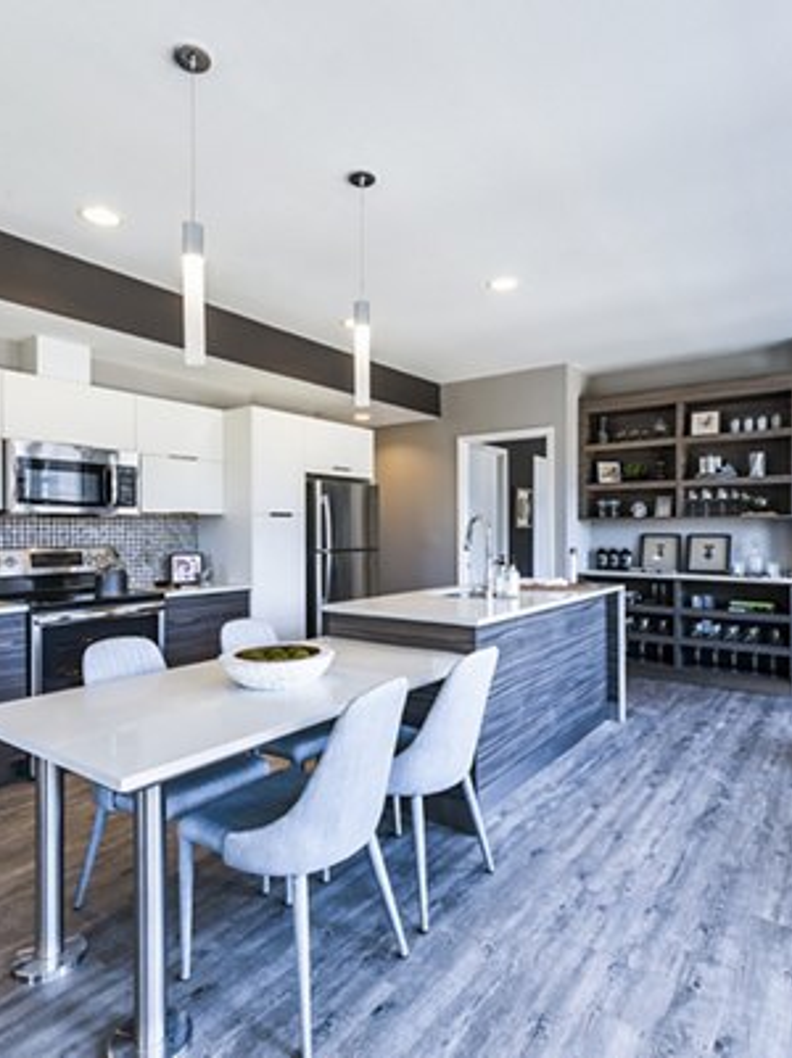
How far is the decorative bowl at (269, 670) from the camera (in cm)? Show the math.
Endpoints: (219, 662), (333, 656)
Real size: about 36.0 cm
Size in pixels = sqrt((333 - 219)^2 + (662 - 656)^2) = 114 px
Focal length: about 670 px
Distance from the camera = focal length * real size / size in pixels = 670 * 36.0 / 114 = 211.6 cm
